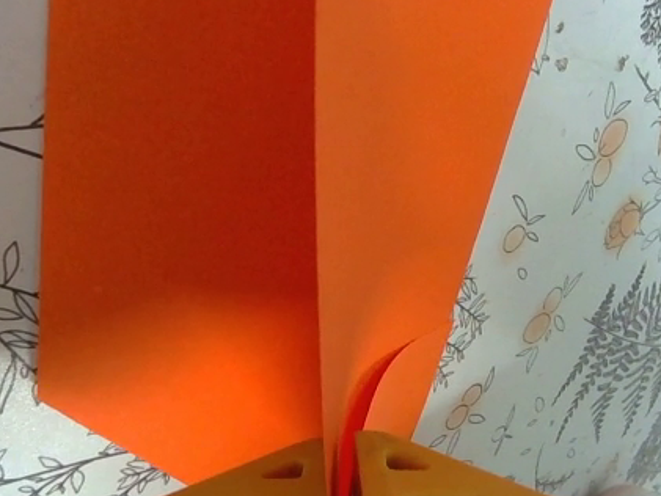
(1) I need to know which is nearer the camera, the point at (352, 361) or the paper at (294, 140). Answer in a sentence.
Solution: Pretty sure it's the paper at (294, 140).
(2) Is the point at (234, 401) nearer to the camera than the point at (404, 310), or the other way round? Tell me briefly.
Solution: The point at (234, 401), it seems.
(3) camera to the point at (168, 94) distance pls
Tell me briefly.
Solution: Close to 8 cm.
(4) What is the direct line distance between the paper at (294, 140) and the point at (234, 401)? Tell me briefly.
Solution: Roughly 5 cm.
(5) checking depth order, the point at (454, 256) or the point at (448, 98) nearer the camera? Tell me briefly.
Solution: The point at (448, 98), it seems.
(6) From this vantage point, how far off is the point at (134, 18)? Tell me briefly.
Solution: Somewhere near 8 cm.
